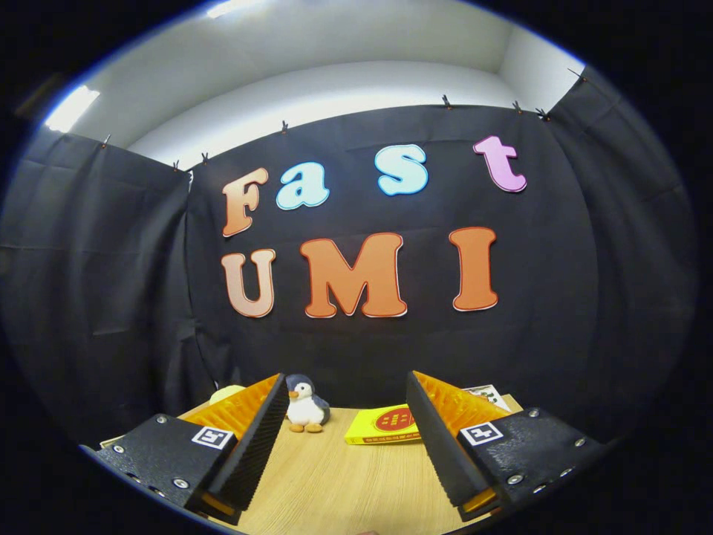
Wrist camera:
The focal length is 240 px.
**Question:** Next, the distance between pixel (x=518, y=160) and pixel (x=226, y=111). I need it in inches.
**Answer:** ~70.1 inches.

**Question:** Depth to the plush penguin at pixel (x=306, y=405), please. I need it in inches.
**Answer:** ~23.9 inches.

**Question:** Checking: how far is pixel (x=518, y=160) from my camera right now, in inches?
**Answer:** ~25.7 inches.

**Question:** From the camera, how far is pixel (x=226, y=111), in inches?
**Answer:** ~46.8 inches.

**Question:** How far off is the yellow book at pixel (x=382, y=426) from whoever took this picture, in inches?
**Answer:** ~20.3 inches.

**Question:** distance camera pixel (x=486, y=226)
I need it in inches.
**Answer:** ~27.9 inches.

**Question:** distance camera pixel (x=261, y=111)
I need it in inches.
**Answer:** ~43.7 inches.

